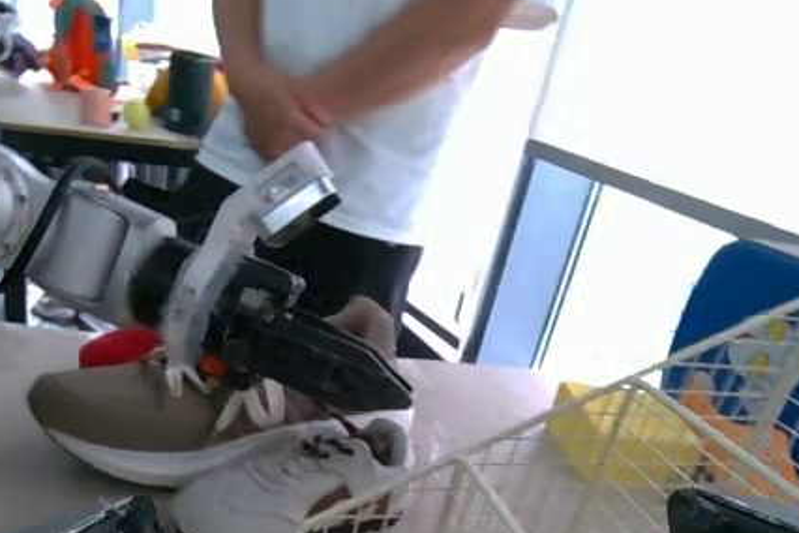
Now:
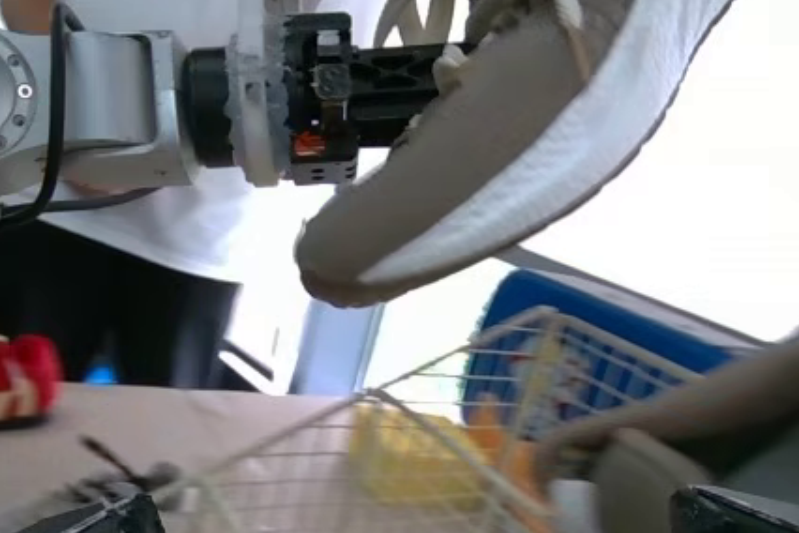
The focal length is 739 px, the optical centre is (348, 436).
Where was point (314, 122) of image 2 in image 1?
moved
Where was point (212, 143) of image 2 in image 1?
moved
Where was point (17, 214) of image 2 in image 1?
moved
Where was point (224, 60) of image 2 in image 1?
moved
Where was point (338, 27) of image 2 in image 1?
moved
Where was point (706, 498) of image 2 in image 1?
on the gripper
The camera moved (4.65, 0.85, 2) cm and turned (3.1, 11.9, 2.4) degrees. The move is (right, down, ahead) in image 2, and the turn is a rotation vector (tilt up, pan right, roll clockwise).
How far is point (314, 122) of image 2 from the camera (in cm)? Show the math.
In image 1: it moved, so can't triangulate
Depth ≈ 30.2 cm
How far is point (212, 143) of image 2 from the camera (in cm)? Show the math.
In image 1: it moved, so can't triangulate
Depth ≈ 31.4 cm
